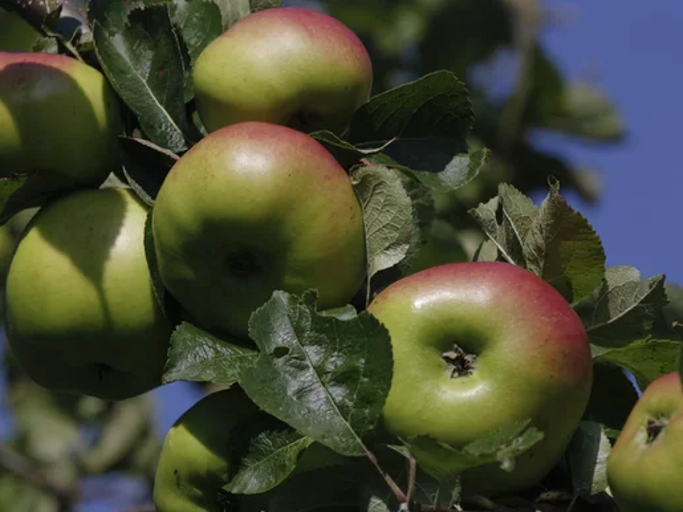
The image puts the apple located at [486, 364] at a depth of 602mm.
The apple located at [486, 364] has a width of 83mm.
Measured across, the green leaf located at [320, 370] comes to 49mm.
